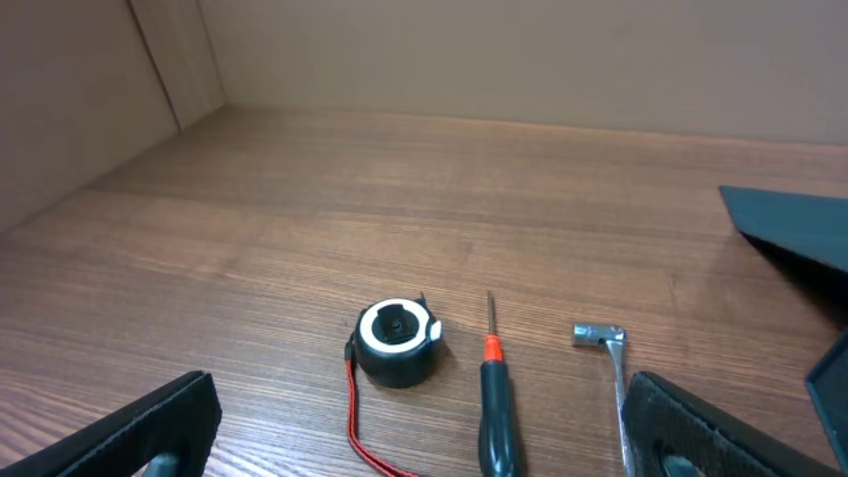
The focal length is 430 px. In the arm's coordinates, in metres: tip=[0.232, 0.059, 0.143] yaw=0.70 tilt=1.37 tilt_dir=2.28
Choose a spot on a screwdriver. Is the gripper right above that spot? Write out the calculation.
Screwdriver: at (498, 456)
Where the gripper would land: below the image
Gap right in the image: about 0.034 m
Gap up in the image: about 0.050 m
Image right, in the arm's axes = (cos(yaw), sin(yaw)) = (cos(0.70), sin(0.70)) = (0.765, 0.644)
Image up, in the arm's axes = (-sin(yaw), cos(yaw)) = (-0.644, 0.765)
Move = gap right * image right + gap up * image up = 0.034 * (0.765, 0.644) + 0.050 * (-0.644, 0.765) = (-0.006, 0.060) m
New position = tip + move = (0.232, 0.059) + (-0.006, 0.060) = (0.226, 0.119) m
Length of the move = sqrt((-0.006)^2 + 0.060^2) = 0.060 m
Lined up (within 0.02 m)? 0.060 >= 0.02, so no
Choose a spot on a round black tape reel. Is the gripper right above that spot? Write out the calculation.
Round black tape reel: at (399, 329)
Where the gripper would land: below the image
Gap right in the image: about -0.019 m
Gap up in the image: about 0.126 m
Image right, in the arm's axes = (cos(yaw), sin(yaw)) = (cos(0.70), sin(0.70)) = (0.765, 0.644)
Image up, in the arm's axes = (-sin(yaw), cos(yaw)) = (-0.644, 0.765)
Move = gap right * image right + gap up * image up = -0.019 * (0.765, 0.644) + 0.126 * (-0.644, 0.765) = (-0.096, 0.084) m
New position = tip + move = (0.232, 0.059) + (-0.096, 0.084) = (0.136, 0.143) m
Length of the move = sqrt((-0.096)^2 + 0.084^2) = 0.128 m
Lined up (within 0.02 m)? 0.128 >= 0.02, so no
